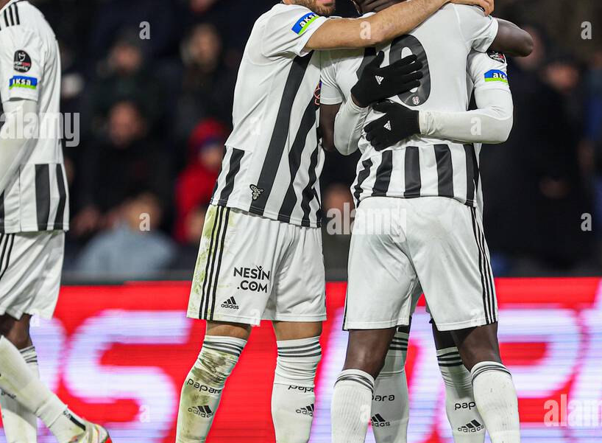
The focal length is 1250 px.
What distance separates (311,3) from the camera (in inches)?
212

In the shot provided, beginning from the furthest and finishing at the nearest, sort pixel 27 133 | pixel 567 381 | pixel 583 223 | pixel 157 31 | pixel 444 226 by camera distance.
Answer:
pixel 157 31, pixel 583 223, pixel 567 381, pixel 27 133, pixel 444 226

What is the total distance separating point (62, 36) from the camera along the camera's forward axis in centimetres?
1126

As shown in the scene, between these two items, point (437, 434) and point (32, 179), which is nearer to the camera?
point (32, 179)

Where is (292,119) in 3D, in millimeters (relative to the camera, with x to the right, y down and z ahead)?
(-35, -431, 5340)

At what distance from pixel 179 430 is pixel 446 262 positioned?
1396mm

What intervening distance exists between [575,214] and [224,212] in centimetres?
470

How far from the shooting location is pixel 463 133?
192 inches

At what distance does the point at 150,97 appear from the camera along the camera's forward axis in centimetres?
1036

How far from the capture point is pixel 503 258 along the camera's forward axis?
9.34m

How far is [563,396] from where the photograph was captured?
7444 mm

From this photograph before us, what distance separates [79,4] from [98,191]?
1980 mm

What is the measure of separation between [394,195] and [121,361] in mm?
3457

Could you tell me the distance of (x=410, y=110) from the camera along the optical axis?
4854mm

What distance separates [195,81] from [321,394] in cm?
379

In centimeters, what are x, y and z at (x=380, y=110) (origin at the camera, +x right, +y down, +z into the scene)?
(31, -44, 496)

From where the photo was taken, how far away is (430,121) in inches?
191

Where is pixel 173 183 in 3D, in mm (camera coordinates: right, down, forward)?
(-1047, -307, 10363)

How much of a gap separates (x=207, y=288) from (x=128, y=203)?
4.91 m

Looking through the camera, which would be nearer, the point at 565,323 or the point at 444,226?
the point at 444,226

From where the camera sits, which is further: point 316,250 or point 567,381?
point 567,381

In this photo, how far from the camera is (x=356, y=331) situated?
16.2ft

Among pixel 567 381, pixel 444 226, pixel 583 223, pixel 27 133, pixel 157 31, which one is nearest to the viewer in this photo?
pixel 444 226
